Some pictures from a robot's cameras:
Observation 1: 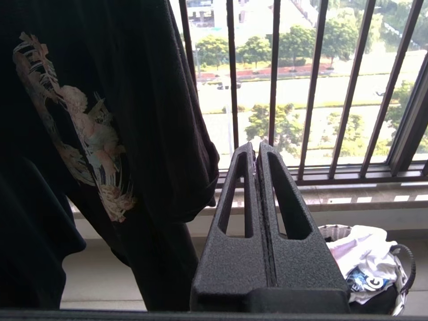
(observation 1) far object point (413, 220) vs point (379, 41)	point (413, 220)
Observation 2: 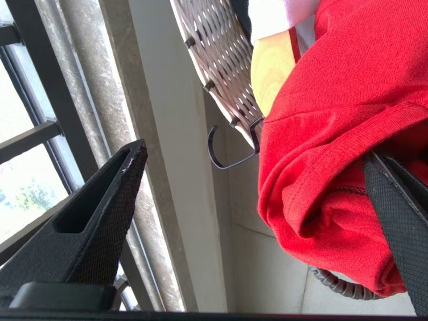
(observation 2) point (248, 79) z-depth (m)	0.281
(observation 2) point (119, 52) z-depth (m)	0.385
